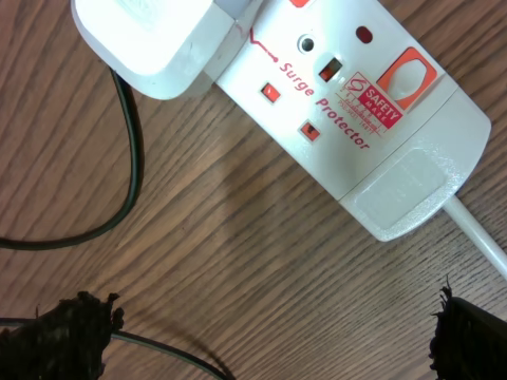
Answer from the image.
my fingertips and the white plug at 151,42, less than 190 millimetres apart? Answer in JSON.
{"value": true}
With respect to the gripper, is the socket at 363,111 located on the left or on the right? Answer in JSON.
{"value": "right"}
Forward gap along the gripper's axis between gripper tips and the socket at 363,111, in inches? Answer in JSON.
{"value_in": 2.4}
